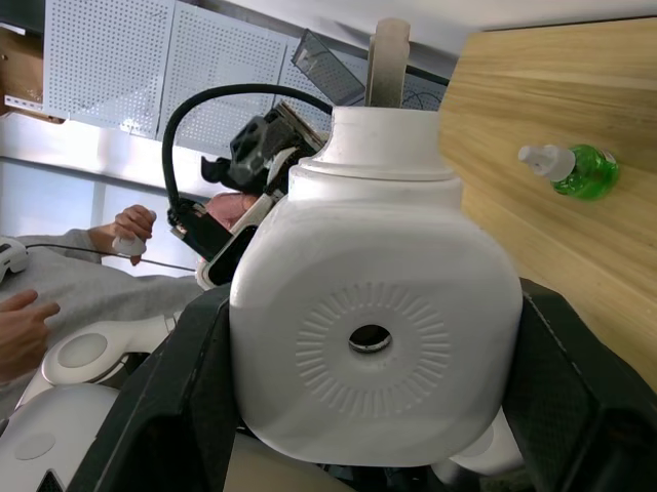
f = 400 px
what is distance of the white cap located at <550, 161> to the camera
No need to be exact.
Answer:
about 13 inches
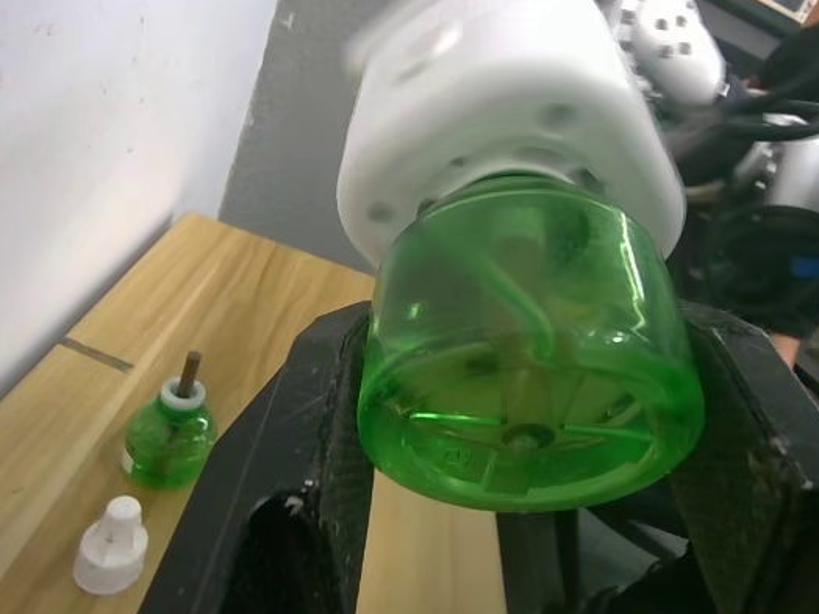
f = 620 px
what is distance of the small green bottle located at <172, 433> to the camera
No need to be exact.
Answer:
about 12 inches
